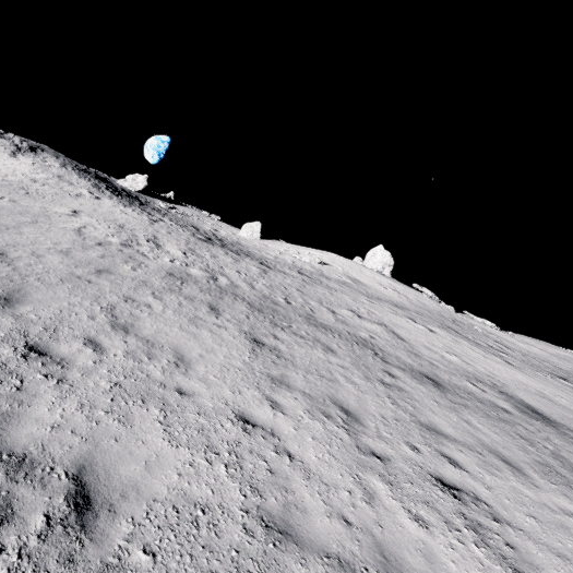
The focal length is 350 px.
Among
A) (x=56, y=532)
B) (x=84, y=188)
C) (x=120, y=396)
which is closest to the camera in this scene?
(x=56, y=532)

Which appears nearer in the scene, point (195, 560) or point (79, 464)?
point (195, 560)

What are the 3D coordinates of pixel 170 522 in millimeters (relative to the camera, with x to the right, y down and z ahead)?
(-1375, 2788, 4179)

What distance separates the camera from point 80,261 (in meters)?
12.0

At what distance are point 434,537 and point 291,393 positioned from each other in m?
3.78

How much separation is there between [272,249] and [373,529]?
33129 mm

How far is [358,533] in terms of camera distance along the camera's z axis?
16.8ft

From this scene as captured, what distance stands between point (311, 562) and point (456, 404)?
872 centimetres

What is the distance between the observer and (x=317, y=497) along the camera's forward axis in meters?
5.49

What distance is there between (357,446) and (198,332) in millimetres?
5130

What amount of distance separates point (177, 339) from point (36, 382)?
11.8ft

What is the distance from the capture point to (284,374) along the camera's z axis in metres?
9.23

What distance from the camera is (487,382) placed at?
49.8 feet

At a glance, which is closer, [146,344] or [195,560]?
[195,560]

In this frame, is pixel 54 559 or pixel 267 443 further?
pixel 267 443

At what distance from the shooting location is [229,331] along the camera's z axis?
10806mm

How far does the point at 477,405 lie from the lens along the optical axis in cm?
1198

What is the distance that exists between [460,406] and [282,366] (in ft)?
19.8

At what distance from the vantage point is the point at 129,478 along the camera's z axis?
4535 millimetres

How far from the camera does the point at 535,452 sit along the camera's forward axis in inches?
390

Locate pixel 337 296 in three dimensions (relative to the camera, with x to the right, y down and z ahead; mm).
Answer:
(3358, 640, 23253)

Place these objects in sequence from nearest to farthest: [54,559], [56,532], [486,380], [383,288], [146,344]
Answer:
[54,559], [56,532], [146,344], [486,380], [383,288]

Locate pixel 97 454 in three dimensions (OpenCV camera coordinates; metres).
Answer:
(-2.55, 2.27, 4.70)
